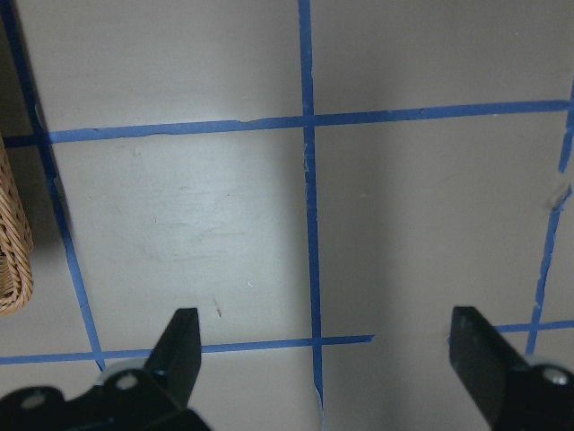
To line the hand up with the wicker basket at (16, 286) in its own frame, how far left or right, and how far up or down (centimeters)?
24.5 cm to the left, 5.9 cm down.
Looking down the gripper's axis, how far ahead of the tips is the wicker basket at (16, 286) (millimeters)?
172 mm.
